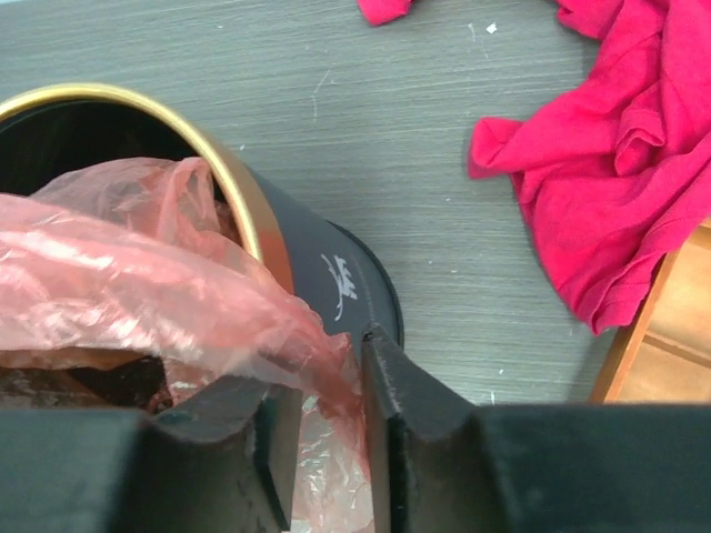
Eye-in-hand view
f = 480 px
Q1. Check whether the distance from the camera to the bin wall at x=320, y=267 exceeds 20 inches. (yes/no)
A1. no

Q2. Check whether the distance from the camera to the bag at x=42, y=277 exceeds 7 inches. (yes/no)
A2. no

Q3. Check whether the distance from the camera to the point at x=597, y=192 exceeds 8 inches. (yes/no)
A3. yes

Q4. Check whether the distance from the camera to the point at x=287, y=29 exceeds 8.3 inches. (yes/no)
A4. yes

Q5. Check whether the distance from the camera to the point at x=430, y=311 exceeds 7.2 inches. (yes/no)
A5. yes

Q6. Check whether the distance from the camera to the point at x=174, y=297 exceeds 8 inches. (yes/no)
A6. no

